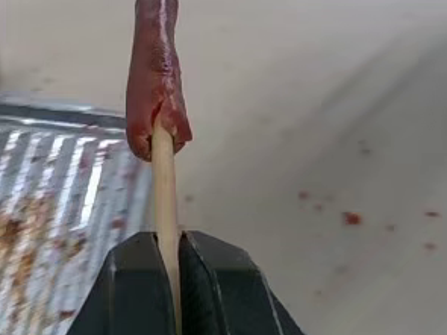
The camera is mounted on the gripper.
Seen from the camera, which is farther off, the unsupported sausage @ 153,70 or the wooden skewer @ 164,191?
the unsupported sausage
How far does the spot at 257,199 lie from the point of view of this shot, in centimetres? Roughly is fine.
30 cm
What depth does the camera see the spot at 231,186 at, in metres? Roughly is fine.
0.30 m
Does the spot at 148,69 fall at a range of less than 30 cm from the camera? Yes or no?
yes
